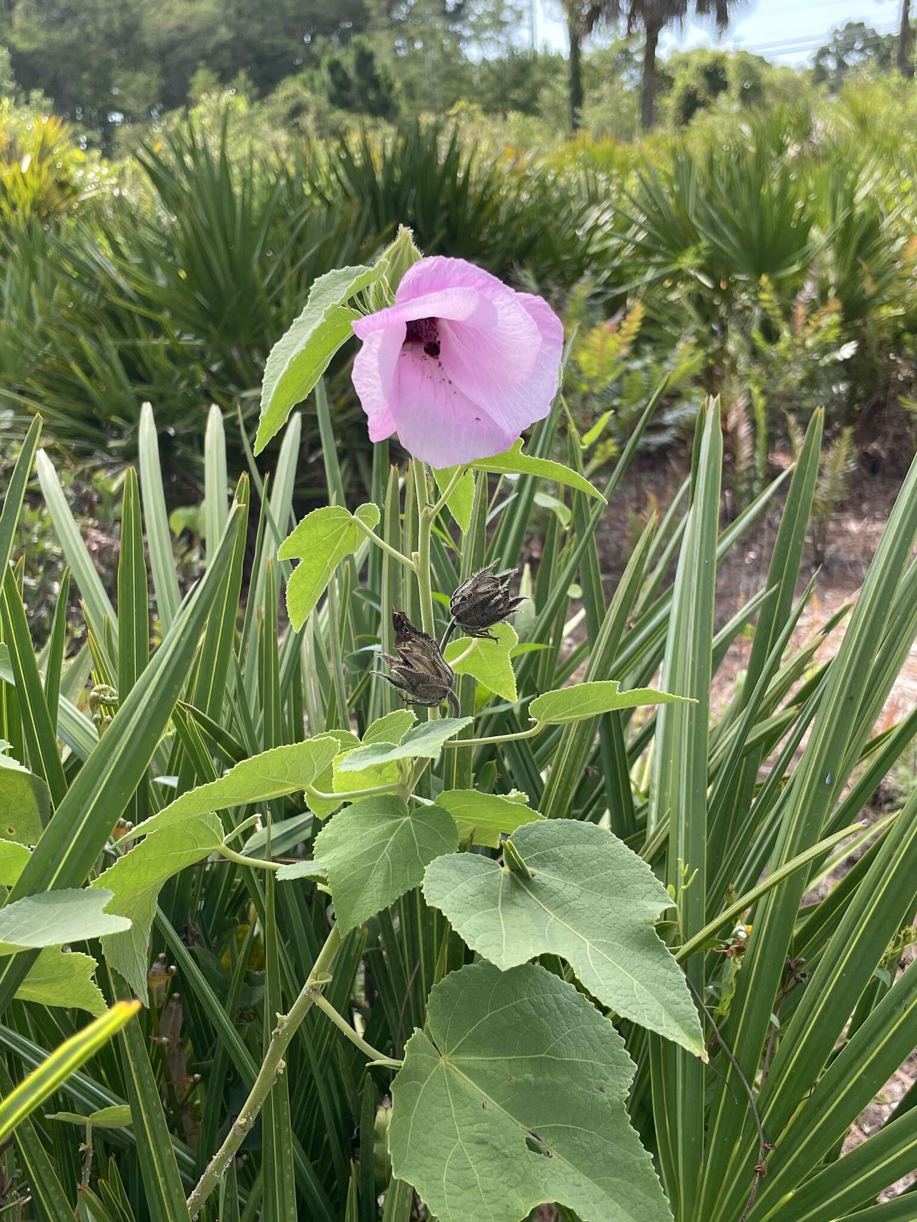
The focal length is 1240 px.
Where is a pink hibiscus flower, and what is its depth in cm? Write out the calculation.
Position in the image: (456, 362)
Edges: (363, 403), (559, 320)
Span in pixels = sqrt((559 - 363)^2 + (403 - 320)^2) = 213 px
Actual span ≈ 7.4 cm
Depth = focal length * actual span / span in pixels = 1240 * 7.4 / 213 = 43.1 cm
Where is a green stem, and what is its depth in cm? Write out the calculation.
Position in the image: (267, 1073)
Edges: (193, 1217), (338, 934)
Span in pixels = sqrt((338 - 193)^2 + (1217 - 934)^2) = 318 px
Actual span ≈ 11.2 cm
Depth = focal length * actual span / span in pixels = 1240 * 11.2 / 318 = 43.7 cm
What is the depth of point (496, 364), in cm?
43.9
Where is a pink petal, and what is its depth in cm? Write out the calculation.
Position in the image: (507, 361)
Edges: (494, 419), (523, 293)
Span in pixels = sqrt((523 - 494)^2 + (419 - 293)^2) = 129 px
Actual span ≈ 4.6 cm
Depth = focal length * actual span / span in pixels = 1240 * 4.6 / 129 = 44.2 cm
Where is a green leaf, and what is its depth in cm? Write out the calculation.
Position in the image: (572, 919)
Edges: (443, 858), (699, 1024)
Span in pixels = sqrt((699 - 443)^2 + (1024 - 858)^2) = 305 px
Actual span ≈ 9.7 cm
Depth = focal length * actual span / span in pixels = 1240 * 9.7 / 305 = 39.4 cm
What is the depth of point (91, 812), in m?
0.43
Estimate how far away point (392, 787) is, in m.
0.43
